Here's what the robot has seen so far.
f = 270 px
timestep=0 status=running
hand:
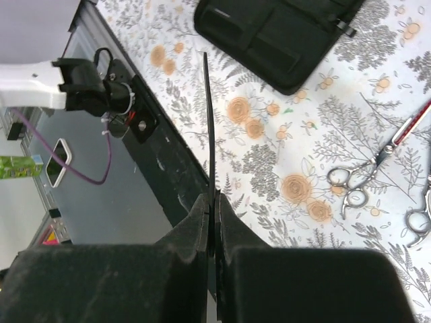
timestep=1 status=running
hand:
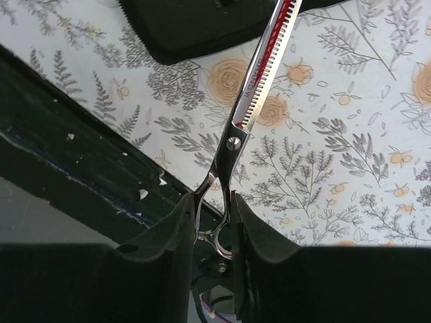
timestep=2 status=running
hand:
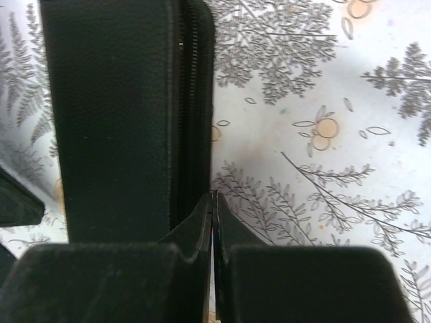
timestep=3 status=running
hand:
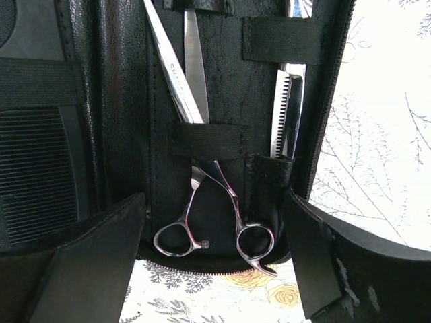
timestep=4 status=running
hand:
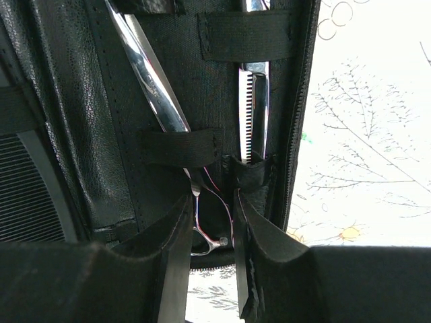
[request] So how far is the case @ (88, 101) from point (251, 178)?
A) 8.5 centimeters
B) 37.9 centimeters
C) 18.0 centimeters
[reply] A) 8.5 centimeters
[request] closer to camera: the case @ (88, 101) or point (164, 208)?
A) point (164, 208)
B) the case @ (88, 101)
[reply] B) the case @ (88, 101)
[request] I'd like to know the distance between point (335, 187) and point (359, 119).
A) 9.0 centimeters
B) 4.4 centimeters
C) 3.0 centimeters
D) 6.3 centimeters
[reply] B) 4.4 centimeters
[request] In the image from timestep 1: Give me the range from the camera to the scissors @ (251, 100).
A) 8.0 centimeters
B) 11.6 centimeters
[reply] B) 11.6 centimeters
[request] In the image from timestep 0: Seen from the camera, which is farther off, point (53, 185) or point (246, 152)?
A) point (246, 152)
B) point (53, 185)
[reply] B) point (53, 185)
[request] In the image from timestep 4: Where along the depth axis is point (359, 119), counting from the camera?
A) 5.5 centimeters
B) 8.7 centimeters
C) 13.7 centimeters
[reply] C) 13.7 centimeters
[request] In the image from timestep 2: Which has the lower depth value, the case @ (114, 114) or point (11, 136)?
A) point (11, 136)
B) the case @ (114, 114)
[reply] B) the case @ (114, 114)
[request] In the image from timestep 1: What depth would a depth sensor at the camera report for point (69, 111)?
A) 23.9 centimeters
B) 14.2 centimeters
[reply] A) 23.9 centimeters
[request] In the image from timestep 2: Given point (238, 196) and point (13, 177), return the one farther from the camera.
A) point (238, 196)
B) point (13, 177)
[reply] B) point (13, 177)
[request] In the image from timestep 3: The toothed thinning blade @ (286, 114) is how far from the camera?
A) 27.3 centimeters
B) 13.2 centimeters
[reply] B) 13.2 centimeters
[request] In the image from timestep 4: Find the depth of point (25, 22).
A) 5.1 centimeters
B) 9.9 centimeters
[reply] B) 9.9 centimeters
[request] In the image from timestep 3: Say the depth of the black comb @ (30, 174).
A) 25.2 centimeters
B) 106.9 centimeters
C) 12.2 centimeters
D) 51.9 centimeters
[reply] C) 12.2 centimeters
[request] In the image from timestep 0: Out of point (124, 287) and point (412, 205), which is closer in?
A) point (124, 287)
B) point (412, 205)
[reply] A) point (124, 287)
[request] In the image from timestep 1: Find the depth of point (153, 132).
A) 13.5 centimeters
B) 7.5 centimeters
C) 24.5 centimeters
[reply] C) 24.5 centimeters
